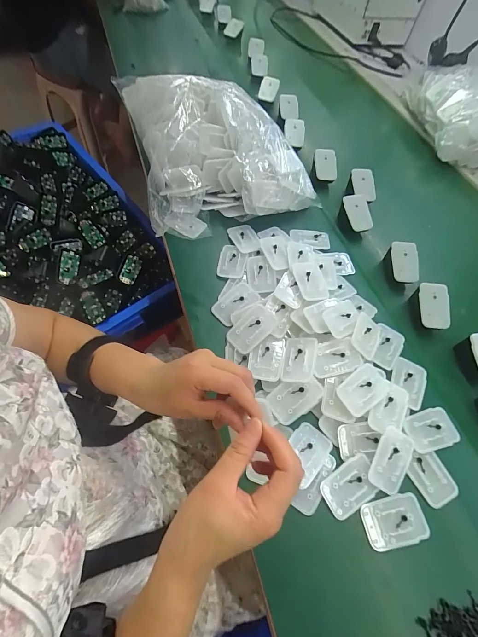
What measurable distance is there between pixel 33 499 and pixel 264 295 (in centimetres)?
34.1

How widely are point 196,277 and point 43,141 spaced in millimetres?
561

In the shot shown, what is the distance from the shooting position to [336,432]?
0.37 metres

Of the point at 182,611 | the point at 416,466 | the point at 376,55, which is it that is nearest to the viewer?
the point at 182,611

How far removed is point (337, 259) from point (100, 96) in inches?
50.94

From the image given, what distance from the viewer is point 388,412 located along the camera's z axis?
0.37 metres

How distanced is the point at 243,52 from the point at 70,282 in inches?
31.57

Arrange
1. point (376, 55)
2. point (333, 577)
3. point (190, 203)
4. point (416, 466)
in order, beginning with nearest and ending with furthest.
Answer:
point (333, 577), point (416, 466), point (190, 203), point (376, 55)

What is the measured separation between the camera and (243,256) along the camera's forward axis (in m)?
0.48

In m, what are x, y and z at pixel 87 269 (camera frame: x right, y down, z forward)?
(-0.294, -0.094, 0.580)

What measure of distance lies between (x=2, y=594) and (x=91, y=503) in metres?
0.12

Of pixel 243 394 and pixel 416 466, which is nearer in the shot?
pixel 243 394

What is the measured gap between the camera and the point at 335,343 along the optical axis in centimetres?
40.0

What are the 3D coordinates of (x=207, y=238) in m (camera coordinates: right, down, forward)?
(-0.054, -0.136, 0.506)

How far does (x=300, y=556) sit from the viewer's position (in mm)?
316

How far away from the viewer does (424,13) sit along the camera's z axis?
0.81m

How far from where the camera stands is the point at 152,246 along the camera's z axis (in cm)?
62.2

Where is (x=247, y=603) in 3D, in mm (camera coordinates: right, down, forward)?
(11, 360, 377)

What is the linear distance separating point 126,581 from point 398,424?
0.34 meters

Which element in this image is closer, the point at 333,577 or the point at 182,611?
the point at 182,611

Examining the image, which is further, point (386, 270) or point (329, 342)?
point (386, 270)

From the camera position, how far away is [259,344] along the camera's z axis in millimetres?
408

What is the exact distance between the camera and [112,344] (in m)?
0.34
